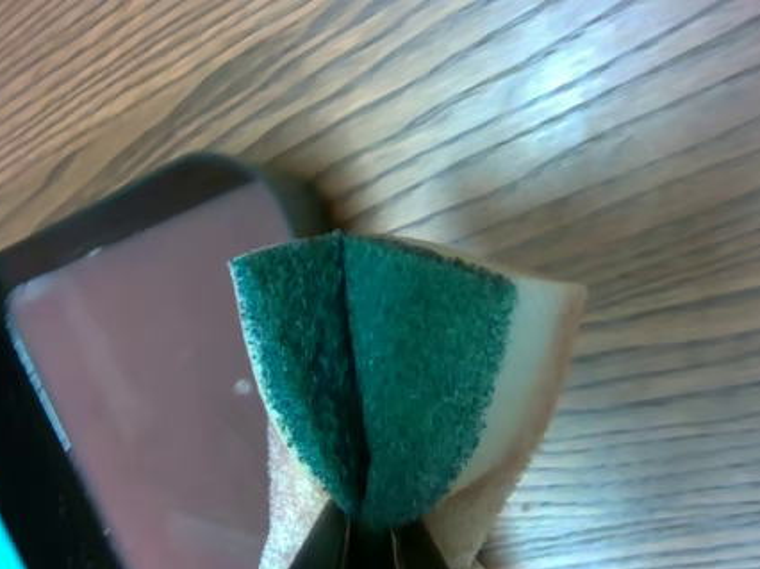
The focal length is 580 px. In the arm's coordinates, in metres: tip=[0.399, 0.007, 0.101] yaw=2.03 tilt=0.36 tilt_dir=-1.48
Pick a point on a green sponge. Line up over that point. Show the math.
Green sponge: pixel (375, 318)
Spot straight below the gripper: (477, 333)
Gap right in the picture ≈ 0.000 m
Gap up in the picture ≈ 0.037 m
Picture right, in the arm's axes = (cos(yaw), sin(yaw)) = (cos(2.03), sin(2.03)) = (-0.443, 0.896)
Picture up, in the arm's axes = (-sin(yaw), cos(yaw)) = (-0.896, -0.443)
Move = gap right × picture right + gap up × picture up = 0.000 × (-0.443, 0.896) + 0.037 × (-0.896, -0.443) = (-0.033, -0.016) m
Goal = tip + move = (0.399, 0.007) + (-0.033, -0.016) = (0.366, -0.009) m
Distance to move = √((-0.033)² + (-0.016)²) = 0.037 m
Lined up before the move (within 0.02 m)? 0.037 ≥ 0.02, so no
